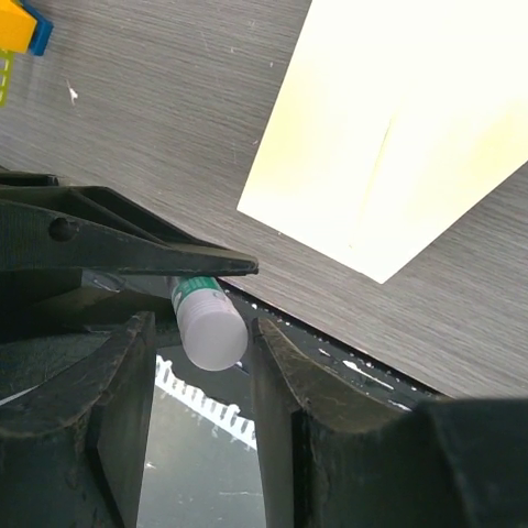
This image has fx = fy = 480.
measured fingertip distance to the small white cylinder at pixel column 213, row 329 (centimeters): 0.7
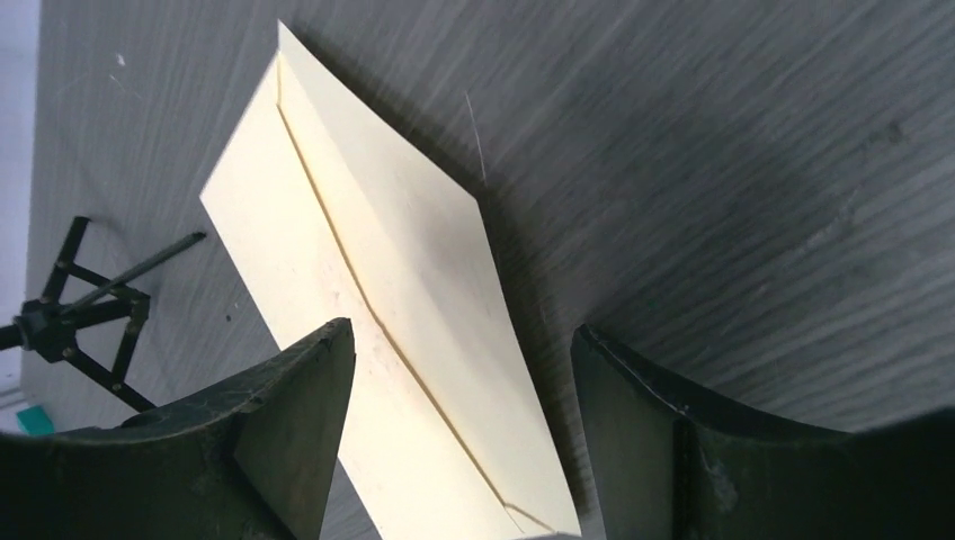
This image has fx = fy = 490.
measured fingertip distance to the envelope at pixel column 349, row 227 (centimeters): 8.0
